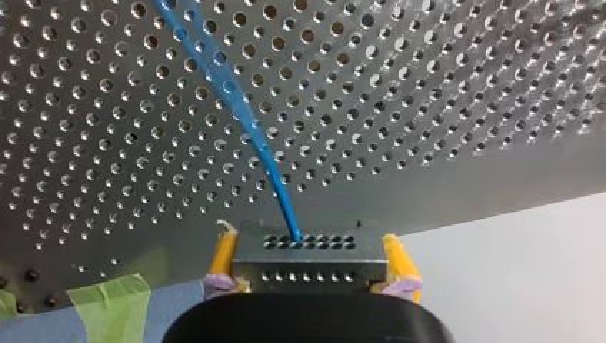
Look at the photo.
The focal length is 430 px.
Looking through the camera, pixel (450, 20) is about 28 cm away.
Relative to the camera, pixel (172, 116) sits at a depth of 31 cm.
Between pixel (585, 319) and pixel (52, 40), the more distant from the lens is pixel (585, 319).
